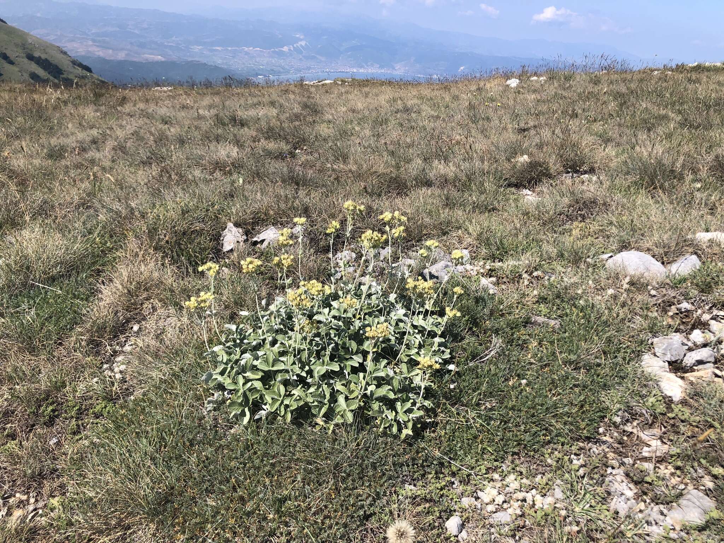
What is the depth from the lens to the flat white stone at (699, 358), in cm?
247.3
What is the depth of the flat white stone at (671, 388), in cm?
234.0
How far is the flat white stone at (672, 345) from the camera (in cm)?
256.4
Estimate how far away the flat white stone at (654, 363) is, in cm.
249.4
